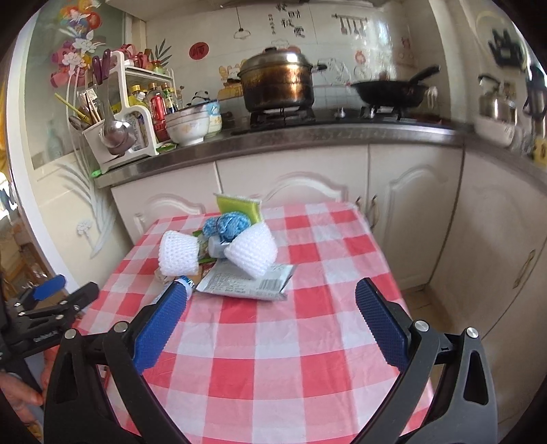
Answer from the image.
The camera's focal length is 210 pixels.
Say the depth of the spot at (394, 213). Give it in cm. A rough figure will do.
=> The spot at (394, 213) sits about 59 cm away.
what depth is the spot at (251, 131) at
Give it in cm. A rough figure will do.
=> Depth: 49 cm.
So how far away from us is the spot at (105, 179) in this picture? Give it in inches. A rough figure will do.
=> Close to 20 in.
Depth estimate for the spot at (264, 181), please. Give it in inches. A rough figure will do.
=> It's roughly 22 in from the lens.
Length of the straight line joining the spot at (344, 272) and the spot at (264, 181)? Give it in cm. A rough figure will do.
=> Best guess: 33 cm.
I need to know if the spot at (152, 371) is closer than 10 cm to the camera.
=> no
